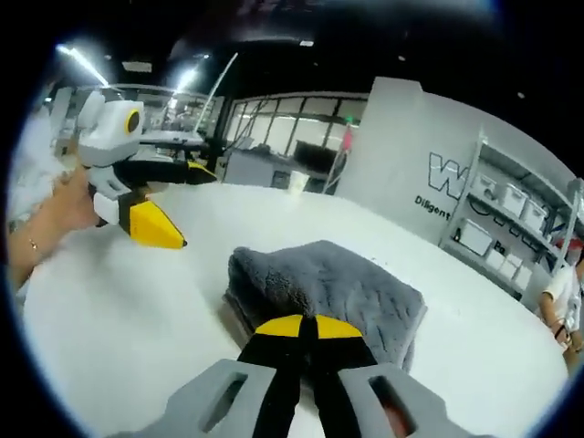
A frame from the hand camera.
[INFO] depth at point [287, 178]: 2.19 m
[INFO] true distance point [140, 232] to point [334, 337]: 0.14 m
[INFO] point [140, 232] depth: 0.10 m
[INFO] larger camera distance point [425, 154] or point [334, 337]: Point [425, 154]
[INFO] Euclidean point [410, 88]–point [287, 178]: 2.25 m
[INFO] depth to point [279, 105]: 4.28 m
